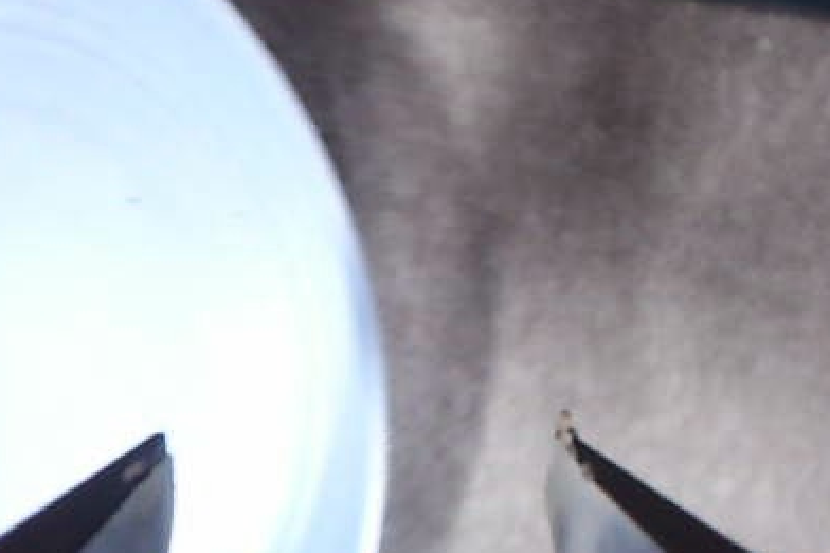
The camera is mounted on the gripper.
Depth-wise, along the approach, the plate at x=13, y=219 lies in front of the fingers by 4 in.
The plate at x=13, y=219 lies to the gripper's left.
